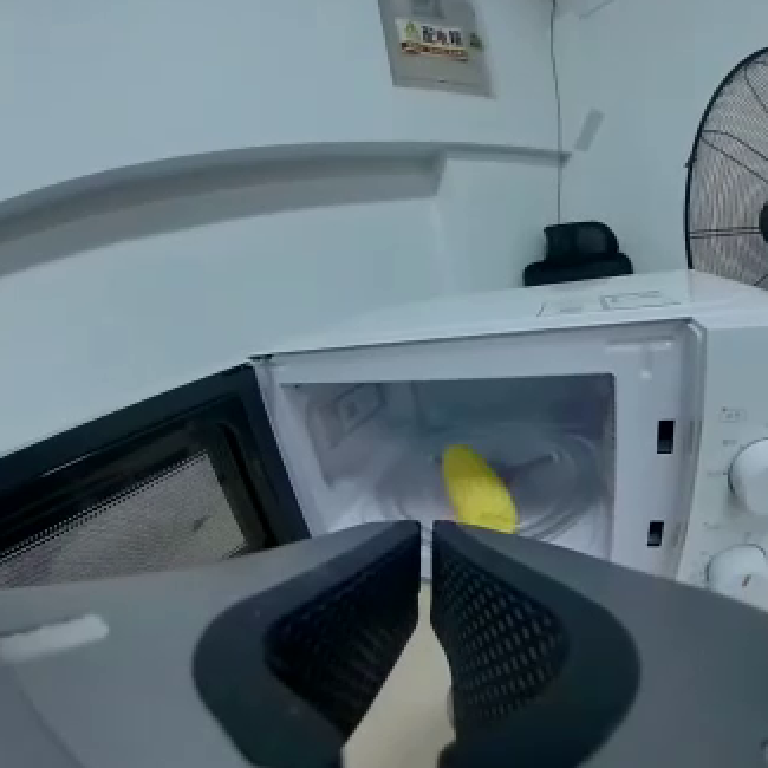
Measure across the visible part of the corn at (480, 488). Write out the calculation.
Real size ≈ 5.7 cm
Edge pixels: (447, 497), (505, 483)
Apparent size = √((505 − 447)² + (497 − 483)²) = 60 px
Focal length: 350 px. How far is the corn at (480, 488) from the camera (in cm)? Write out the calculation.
Depth = focal length × real size ÷ apparent size = 350 × 5.7 ÷ 60 = 33.2 cm
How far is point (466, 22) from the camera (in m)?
1.132
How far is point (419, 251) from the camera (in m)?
1.289
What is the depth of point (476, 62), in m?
1.170
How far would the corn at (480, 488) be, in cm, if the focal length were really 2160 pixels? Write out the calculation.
Depth = focal length × real size ÷ apparent size = 2160 × 5.7 ÷ 60 = 205.2 cm
